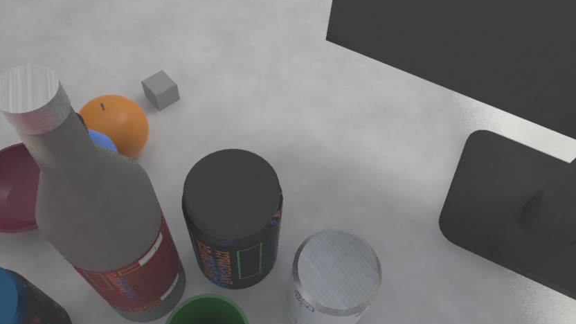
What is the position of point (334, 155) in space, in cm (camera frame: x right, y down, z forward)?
(5.7, -0.8, 57.4)

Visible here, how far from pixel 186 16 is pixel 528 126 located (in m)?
0.496

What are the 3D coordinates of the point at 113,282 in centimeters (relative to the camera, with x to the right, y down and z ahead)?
(-13.0, 8.9, 35.1)

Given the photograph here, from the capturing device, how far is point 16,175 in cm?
52.5

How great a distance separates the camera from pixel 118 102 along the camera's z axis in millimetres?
510

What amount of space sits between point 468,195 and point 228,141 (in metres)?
0.291

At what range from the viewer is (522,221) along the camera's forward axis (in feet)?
1.716

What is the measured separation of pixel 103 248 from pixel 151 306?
0.142m

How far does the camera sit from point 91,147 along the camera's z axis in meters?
0.269

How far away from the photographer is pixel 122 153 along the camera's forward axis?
510 mm

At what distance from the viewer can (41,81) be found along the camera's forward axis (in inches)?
8.88

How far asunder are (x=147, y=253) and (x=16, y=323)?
11.0cm

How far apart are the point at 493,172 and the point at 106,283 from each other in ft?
1.451

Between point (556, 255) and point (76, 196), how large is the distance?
48.5cm

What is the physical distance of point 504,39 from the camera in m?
0.392

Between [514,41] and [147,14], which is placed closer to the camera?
[514,41]

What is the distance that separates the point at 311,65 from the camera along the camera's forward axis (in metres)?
0.650

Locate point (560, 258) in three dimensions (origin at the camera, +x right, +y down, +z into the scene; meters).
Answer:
(0.296, 0.105, 0.509)

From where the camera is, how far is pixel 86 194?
0.909 feet
